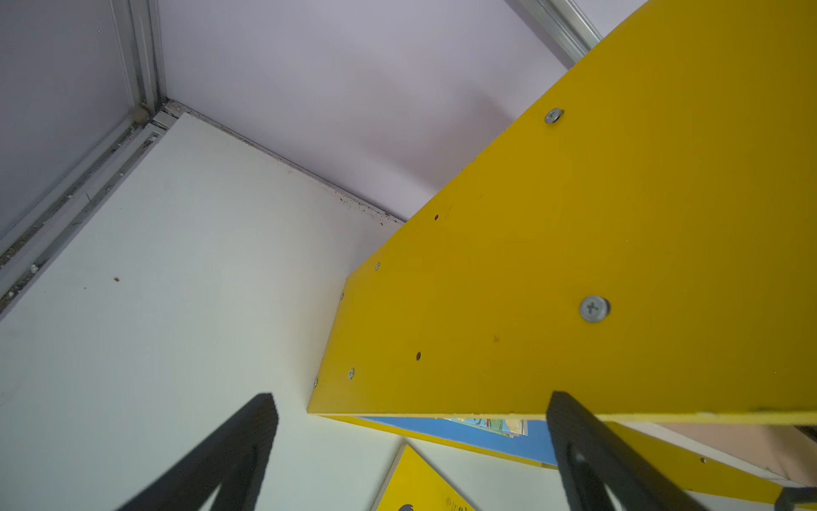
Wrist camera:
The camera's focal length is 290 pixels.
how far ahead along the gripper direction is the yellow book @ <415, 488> 6.4 in
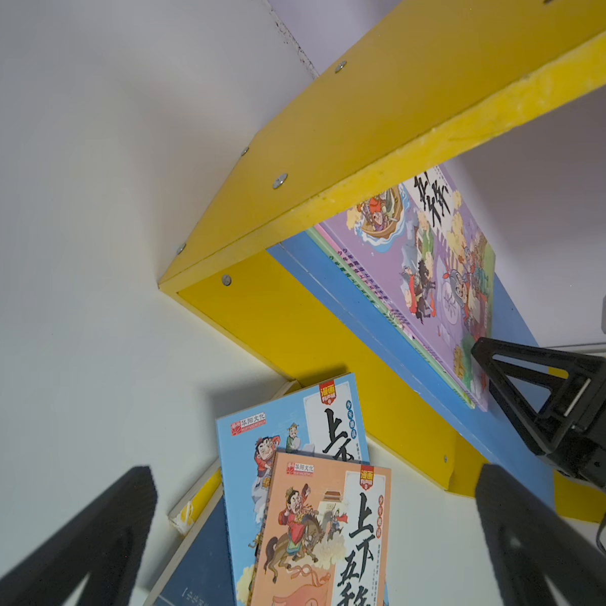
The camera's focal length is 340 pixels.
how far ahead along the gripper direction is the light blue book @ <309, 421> 7.0 in
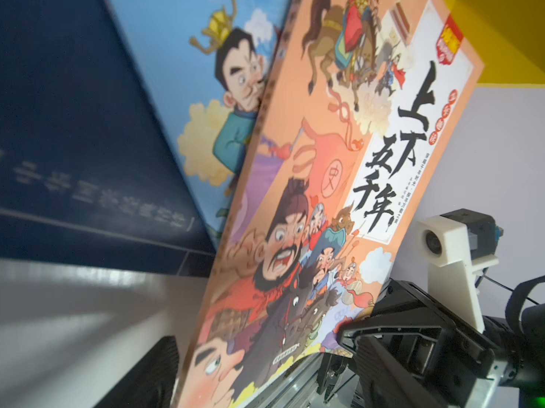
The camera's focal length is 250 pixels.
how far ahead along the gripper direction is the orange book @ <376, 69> 2.4 in
